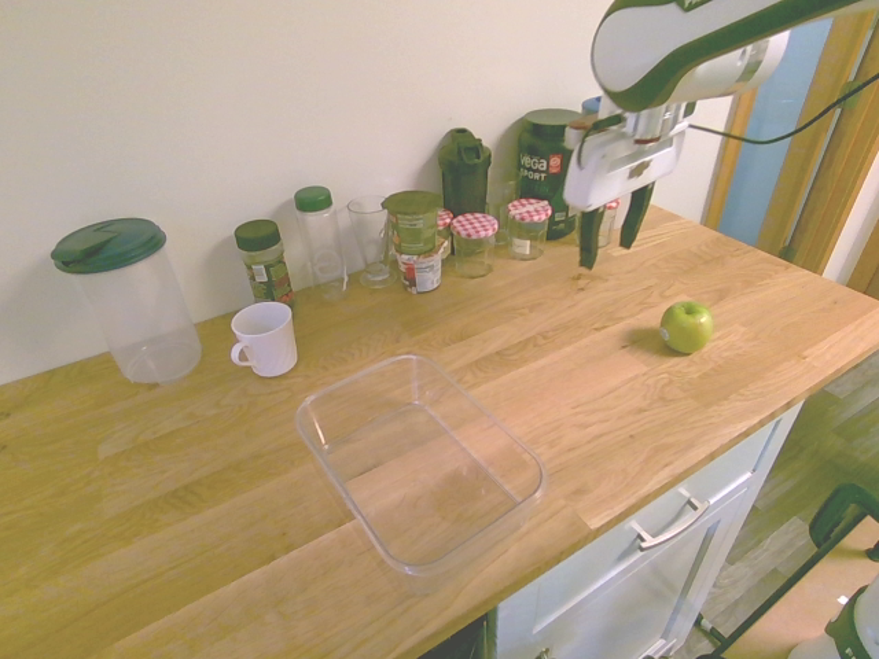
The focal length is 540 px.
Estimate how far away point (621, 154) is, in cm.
60.3
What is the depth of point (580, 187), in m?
0.591
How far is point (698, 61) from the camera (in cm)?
41.0
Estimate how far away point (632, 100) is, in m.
0.463
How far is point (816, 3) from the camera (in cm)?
33.5
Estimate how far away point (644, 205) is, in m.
0.706
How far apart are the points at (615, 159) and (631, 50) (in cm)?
17.4
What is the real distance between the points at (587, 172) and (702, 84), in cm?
14.1
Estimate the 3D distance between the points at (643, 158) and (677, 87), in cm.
19.2
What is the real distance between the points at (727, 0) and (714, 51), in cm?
3.2
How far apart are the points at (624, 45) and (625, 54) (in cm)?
0.6
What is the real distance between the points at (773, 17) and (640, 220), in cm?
37.1
